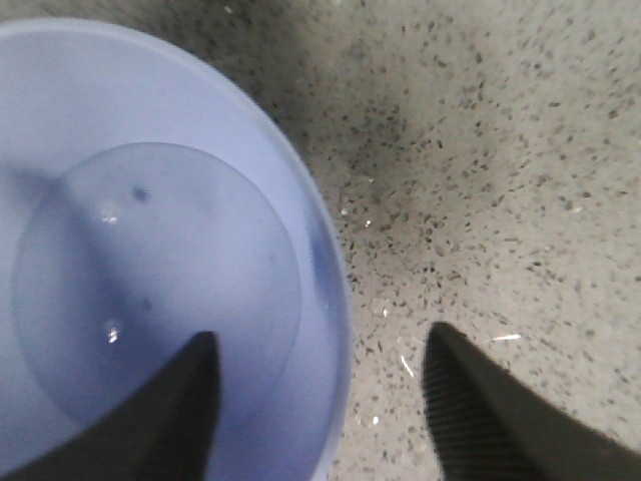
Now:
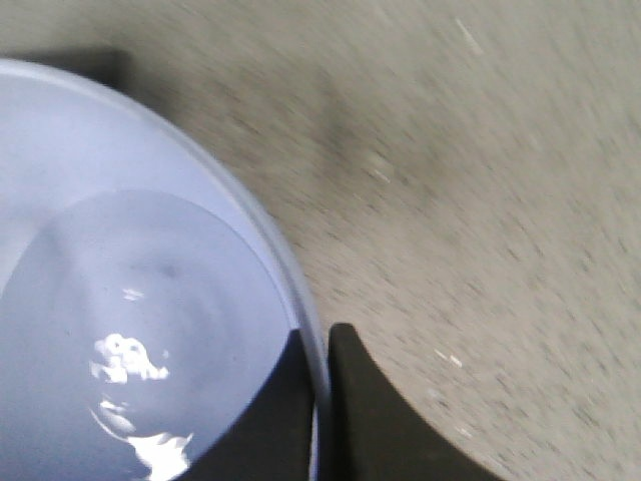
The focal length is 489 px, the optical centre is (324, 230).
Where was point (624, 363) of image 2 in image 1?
[597, 201]
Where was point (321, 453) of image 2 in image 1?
on the gripper
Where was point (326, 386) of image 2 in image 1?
on the gripper
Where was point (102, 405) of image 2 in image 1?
out of view
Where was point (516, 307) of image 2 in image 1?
[448, 141]
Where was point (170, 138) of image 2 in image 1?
moved
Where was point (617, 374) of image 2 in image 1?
[587, 217]
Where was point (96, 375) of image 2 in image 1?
out of view
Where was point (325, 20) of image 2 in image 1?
out of view
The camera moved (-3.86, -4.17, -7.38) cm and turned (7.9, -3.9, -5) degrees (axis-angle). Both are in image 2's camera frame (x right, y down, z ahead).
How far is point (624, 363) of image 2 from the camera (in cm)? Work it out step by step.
Same point in image 1: (597, 201)
Lens distortion: small
Corrected for the turn = (597, 201) rotated by (-7.9, 3.9, 5) degrees = (642, 295)
Parallax in y = 295 - 363 = -68 px
Pixels from centre = 295 - 230 = 65 px
Depth = (focal length * move down - pixels from centre * move ahead) / parallax = (489 * (-4.17) - 65 * (-7.38)) / (-68) = (-2039.13 - (-479.7)) / (-68) = -1559.43 / (-68) = 22.9 cm
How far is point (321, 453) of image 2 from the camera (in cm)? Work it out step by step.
Same point in image 1: it moves with the camera, so can't triangulate
Depth by eye ≈ 9.6 cm
